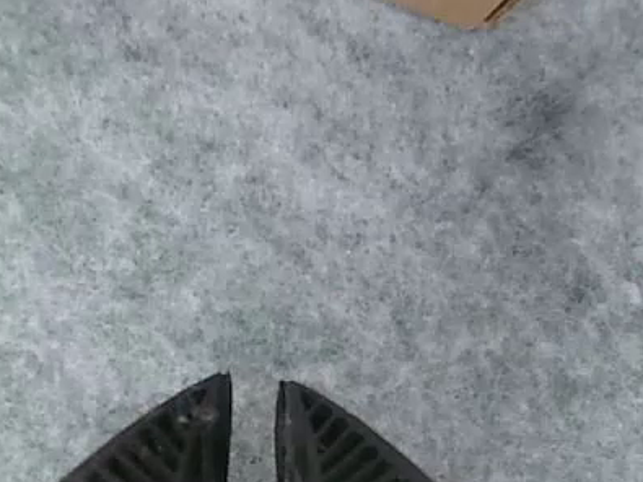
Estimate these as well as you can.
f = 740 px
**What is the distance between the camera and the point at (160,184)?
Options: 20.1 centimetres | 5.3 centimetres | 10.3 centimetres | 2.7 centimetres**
20.1 centimetres

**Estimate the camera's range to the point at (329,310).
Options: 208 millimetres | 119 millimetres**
208 millimetres

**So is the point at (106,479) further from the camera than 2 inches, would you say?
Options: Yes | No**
Yes

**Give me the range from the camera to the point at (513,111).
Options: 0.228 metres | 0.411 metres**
0.228 metres

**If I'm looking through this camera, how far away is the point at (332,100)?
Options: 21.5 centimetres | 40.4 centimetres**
21.5 centimetres

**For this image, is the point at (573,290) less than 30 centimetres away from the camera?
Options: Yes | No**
Yes

